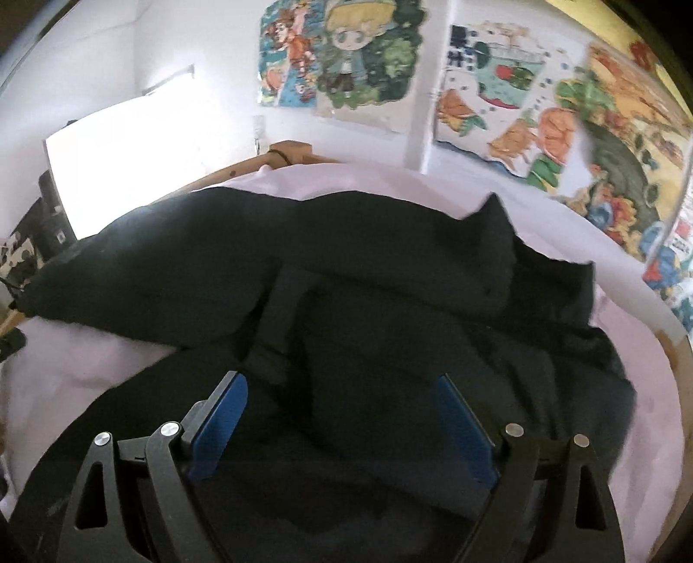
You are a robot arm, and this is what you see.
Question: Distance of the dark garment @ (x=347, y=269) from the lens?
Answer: It's 25.7 cm away.

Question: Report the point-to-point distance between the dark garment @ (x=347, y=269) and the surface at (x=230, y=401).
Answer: About 18.5 cm, straight-line.

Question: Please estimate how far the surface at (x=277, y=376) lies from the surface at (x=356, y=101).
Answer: Roughly 57.2 cm.

